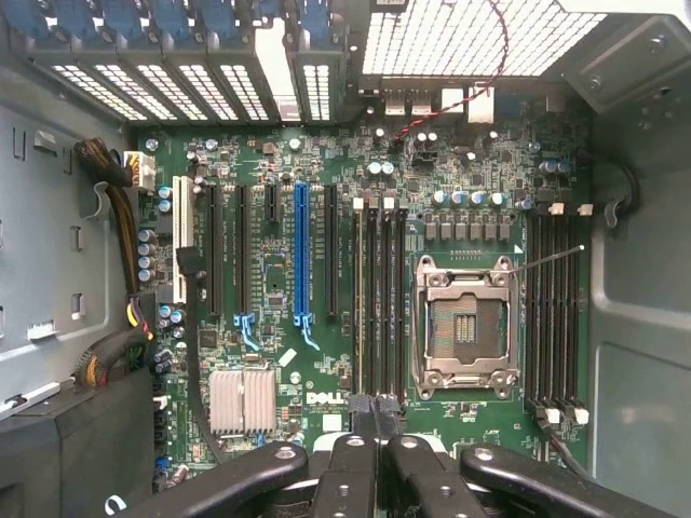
> How far is the surface at <408, 368> from where the picture was taken, in cm? Tell me briefly.
The range from the camera to the surface at <408, 368> is 30.5 centimeters.
> How far back from the lens is the surface at <407, 301>, in cm? Tell me briefly.
The surface at <407, 301> lies at roughly 30.5 centimeters from the camera.
> Checking: how far is the surface at <37, 328> from my camera right now, in cm? Tell me briefly.
The camera is separated from the surface at <37, 328> by 21.0 centimeters.
> Where along the depth axis is the surface at <605, 77>, counting from the camera, in cm? Tell me briefly.
Along the camera's viewing axis, the surface at <605, 77> is 23.0 centimeters out.
> Quick check: how far is the surface at <212, 205> from the surface at <37, 328>, in cm? Tell me briefly.
The Euclidean distance from the surface at <212, 205> to the surface at <37, 328> measures 12.6 centimeters.
